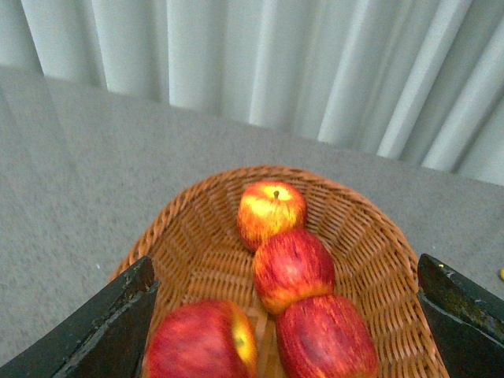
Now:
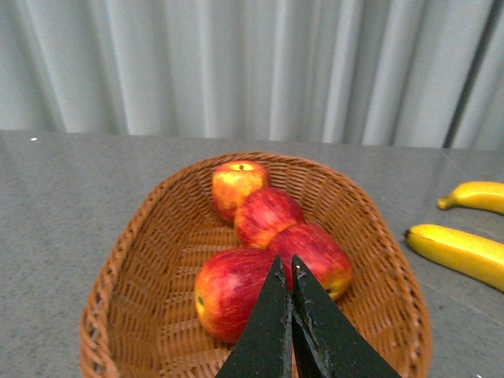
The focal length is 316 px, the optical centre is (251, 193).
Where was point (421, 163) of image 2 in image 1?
[489, 206]
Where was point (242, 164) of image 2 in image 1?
[278, 189]
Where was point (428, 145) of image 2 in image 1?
[502, 183]
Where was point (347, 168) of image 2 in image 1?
[399, 195]
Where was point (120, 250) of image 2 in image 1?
hidden
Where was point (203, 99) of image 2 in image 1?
[254, 82]
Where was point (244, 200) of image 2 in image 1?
[268, 241]
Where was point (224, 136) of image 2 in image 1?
[268, 125]
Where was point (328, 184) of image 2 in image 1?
[373, 231]
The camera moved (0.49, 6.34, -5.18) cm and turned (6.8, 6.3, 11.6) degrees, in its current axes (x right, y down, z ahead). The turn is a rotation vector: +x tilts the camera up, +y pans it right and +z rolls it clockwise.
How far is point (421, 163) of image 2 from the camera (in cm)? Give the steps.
In image 1: (489, 206)
Lens distortion: small
Corrected for the turn = (489, 206) rotated by (-6.8, -6.3, -11.6) degrees = (441, 200)
Shift in y = 200 − 163 = 37 px
Pixels from centre = 200 − 193 = 7 px
Depth = (focal length × move down − pixels from centre × move ahead) / shift = (316 × 6.34 − 7 × (-5.18)) / 37 = (2003.44 − (-36.26)) / 37 = 2039.7 / 37 = 55.1 cm
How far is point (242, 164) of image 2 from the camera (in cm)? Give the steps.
In image 1: (278, 189)
Lens distortion: small
Corrected for the turn = (278, 189) rotated by (-6.8, -6.3, -11.6) degrees = (246, 225)
Shift in y = 225 − 164 = 61 px
Pixels from centre = 225 − 193 = 32 px
Depth = (focal length × move down − pixels from centre × move ahead) / shift = (316 × 6.34 − 32 × (-5.18)) / 61 = (2003.44 − (-165.76)) / 61 = 2169.2 / 61 = 35.6 cm
